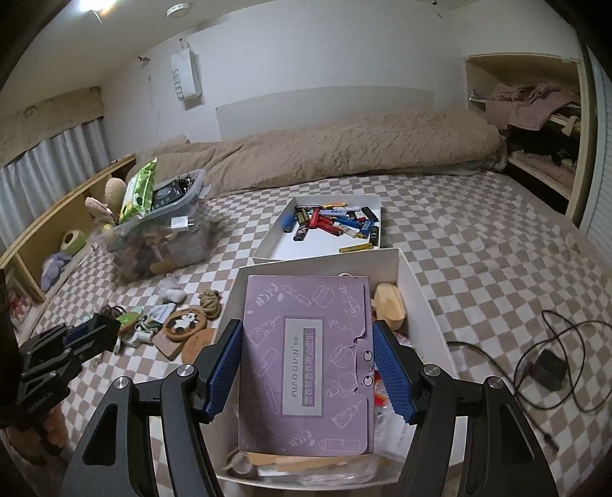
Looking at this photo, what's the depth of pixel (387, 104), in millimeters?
In this image, the depth of pixel (387, 104) is roughly 954mm.
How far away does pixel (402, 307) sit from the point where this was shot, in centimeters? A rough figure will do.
Pixel (402, 307) sits 34cm from the camera.
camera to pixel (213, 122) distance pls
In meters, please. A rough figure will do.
Relative to the camera, pixel (213, 122) sits at a depth of 1.04m.
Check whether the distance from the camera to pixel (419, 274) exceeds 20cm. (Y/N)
Y
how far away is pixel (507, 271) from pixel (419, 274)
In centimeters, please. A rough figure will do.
Pixel (419, 274) and pixel (507, 271) sit about 22cm from each other.
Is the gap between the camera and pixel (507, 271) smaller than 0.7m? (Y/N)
Y
